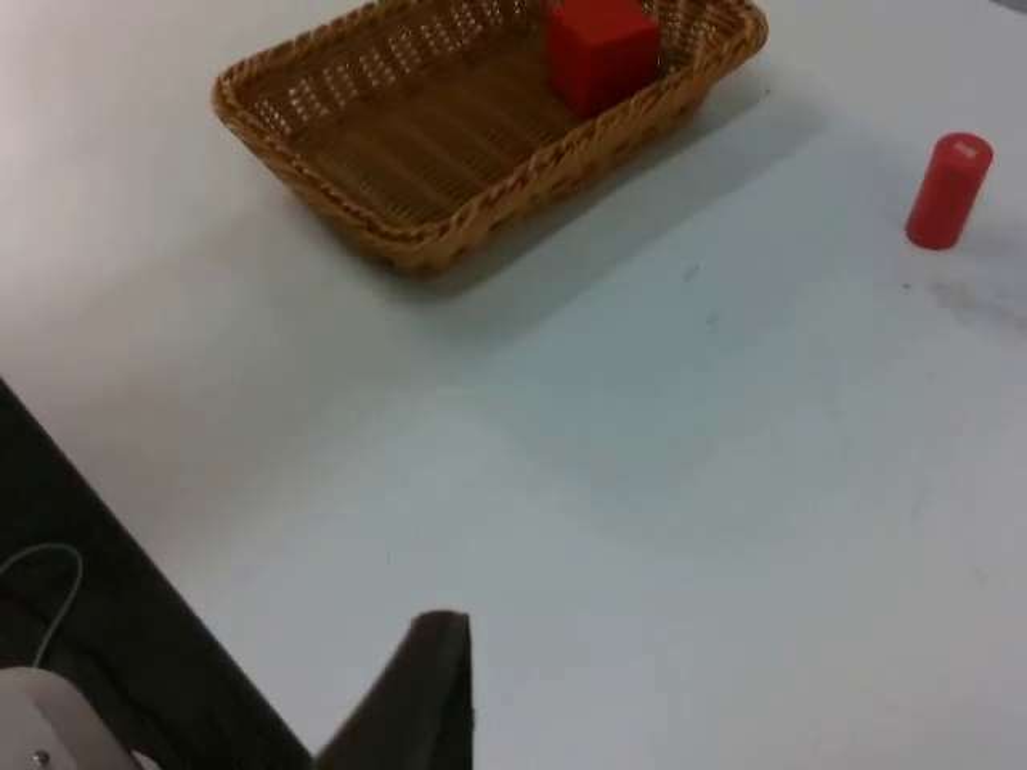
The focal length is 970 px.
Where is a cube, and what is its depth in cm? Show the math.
Pixel: (602, 53)
Edges: (548, 60), (657, 60)
Span in the image = 657 - 548 = 109 px
Actual span: about 6.7 cm
Depth = focal length * actual span / span in the image = 970 * 6.7 / 109 = 59.6 cm
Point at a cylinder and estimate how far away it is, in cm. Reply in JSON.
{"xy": [947, 191], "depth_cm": 51.7}
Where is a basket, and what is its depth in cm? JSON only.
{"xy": [419, 145], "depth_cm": 59.8}
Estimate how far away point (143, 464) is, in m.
0.478
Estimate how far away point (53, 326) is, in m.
0.538
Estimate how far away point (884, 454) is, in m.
0.465
